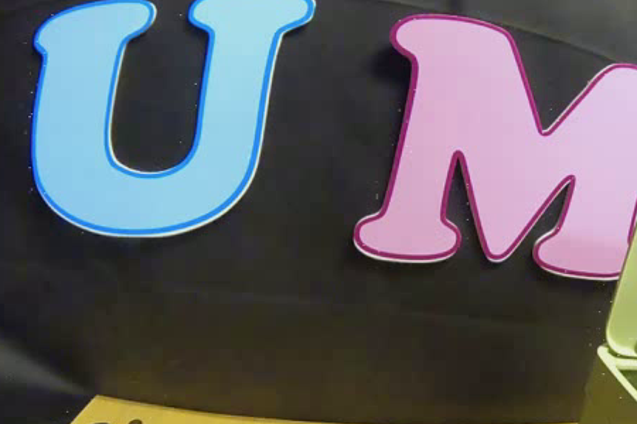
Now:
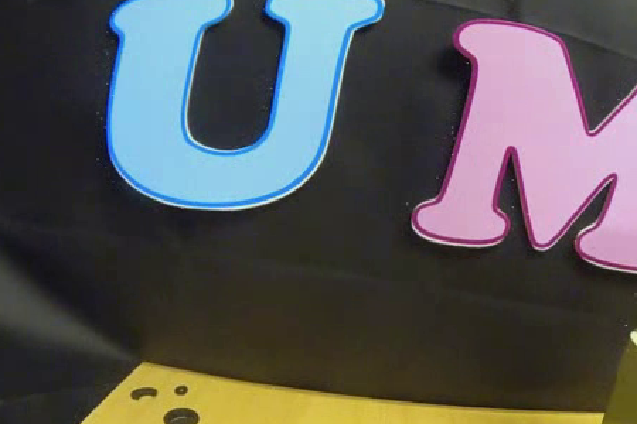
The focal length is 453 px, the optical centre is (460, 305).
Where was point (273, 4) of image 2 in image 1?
[197, 11]
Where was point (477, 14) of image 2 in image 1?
[417, 10]
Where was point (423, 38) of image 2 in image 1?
[361, 39]
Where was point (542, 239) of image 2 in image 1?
[497, 250]
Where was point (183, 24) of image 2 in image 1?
[105, 38]
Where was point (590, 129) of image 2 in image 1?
[543, 128]
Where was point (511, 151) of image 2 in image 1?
[458, 156]
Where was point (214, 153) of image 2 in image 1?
[140, 175]
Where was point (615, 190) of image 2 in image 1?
[573, 192]
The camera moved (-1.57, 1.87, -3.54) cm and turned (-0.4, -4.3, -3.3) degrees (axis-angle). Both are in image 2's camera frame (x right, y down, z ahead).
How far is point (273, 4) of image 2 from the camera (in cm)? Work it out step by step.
Match in image 1: (197, 11)
Lens distortion: too large to triangulate
Depth by eye ≈ 33.9 cm
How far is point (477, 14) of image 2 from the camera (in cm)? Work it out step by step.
Match in image 1: (417, 10)
Lens distortion: too large to triangulate
Depth by eye ≈ 38.6 cm
